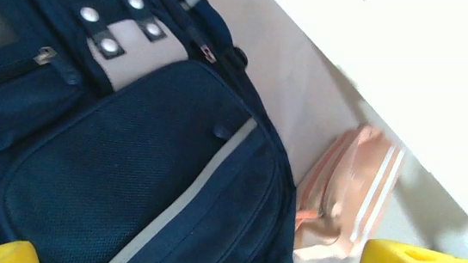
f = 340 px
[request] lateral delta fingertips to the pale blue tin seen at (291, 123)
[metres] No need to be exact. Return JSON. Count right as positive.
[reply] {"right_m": null}
